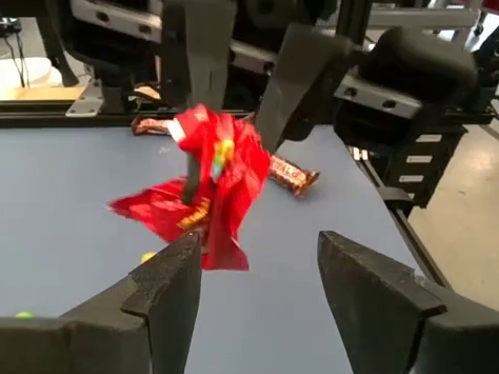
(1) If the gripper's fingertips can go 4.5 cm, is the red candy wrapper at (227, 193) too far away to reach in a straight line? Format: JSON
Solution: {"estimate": false}
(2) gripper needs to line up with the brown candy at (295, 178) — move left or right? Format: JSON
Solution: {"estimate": "right"}
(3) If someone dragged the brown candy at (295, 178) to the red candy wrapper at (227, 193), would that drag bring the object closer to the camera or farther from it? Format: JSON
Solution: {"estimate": "closer"}
